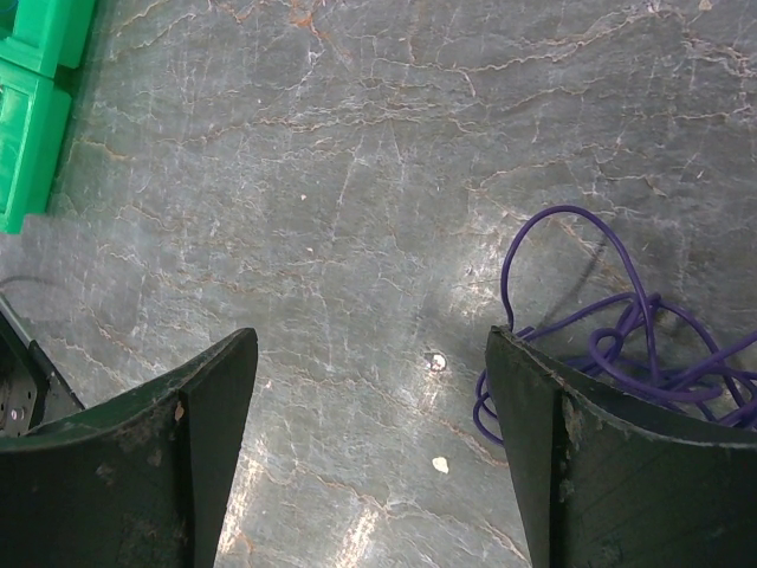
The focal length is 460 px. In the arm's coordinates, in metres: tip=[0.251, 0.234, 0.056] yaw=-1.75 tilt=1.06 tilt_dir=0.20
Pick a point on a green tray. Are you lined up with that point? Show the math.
Green tray: at (36, 107)
Going straight down, the gripper lands at: (431, 335)
Gap right in the image ≈ -0.286 m
Gap up in the image ≈ 0.155 m
Image right, in the arm's axes = (cos(yaw), sin(yaw)) = (cos(-1.75), sin(-1.75)) = (-0.178, -0.984)
Image up, in the arm's axes = (-sin(yaw), cos(yaw)) = (0.984, -0.178)
Move = gap right × image right + gap up × image up = -0.286 × (-0.178, -0.984) + 0.155 × (0.984, -0.178) = (0.203, 0.254) m
Target = tip + move = (0.251, 0.234) + (0.203, 0.254) = (0.454, 0.488) m
Length of the move = √(0.203² + 0.254²) = 0.325 m
Lined up (within 0.02 m)? 0.325 ≥ 0.02, so no
